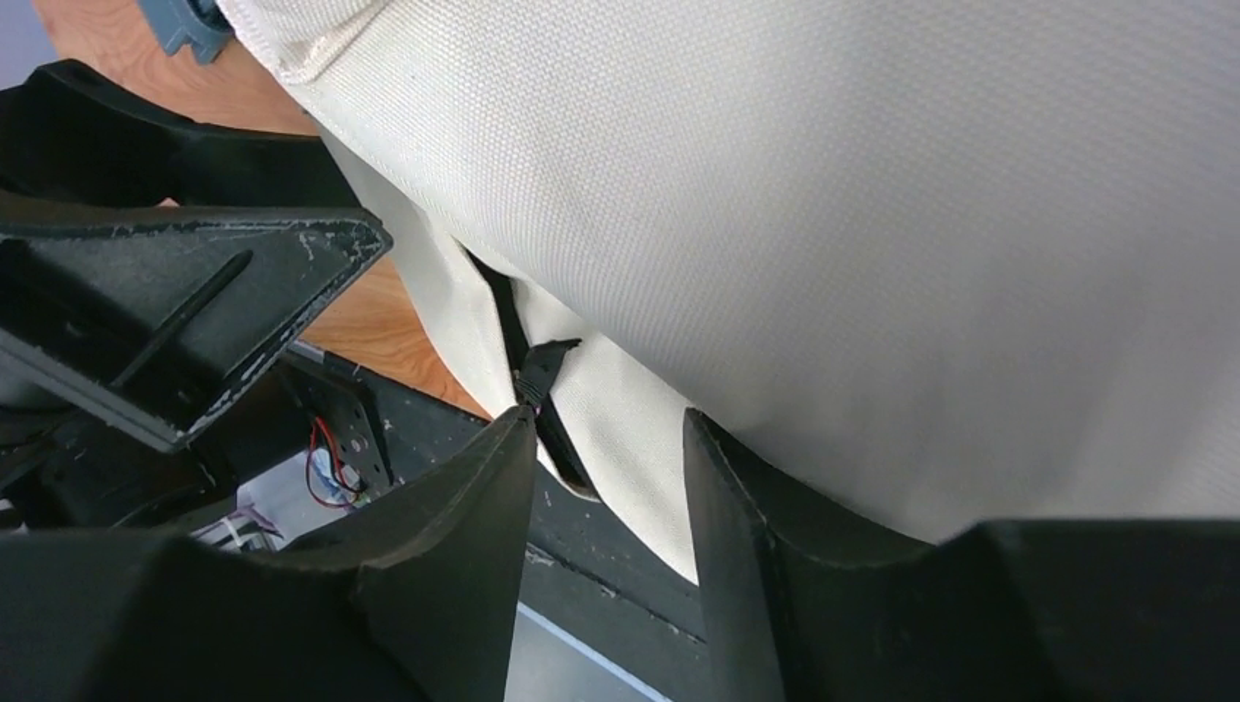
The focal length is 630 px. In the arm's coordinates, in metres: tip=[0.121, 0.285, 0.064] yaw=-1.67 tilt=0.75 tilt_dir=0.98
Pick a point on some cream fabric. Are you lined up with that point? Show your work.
Cream fabric: at (867, 211)
Where the gripper would land if lowered vertically: (631, 392)
Gap right in the picture ≈ 0.053 m
Gap up in the picture ≈ 0.062 m
Picture right, in the arm's axes = (cos(yaw), sin(yaw)) = (cos(-1.67), sin(-1.67)) = (-0.099, -0.995)
Picture up, in the arm's axes = (-sin(yaw), cos(yaw)) = (0.995, -0.099)
Move = gap right × picture right + gap up × picture up = 0.053 × (-0.099, -0.995) + 0.062 × (0.995, -0.099) = (0.056, -0.059) m
Target = tip + move = (0.121, 0.285) + (0.056, -0.059) = (0.177, 0.226) m
Distance to move = √(0.056² + (-0.059)²) = 0.081 m
Lined up (within 0.02 m)? 0.081 ≥ 0.02, so no
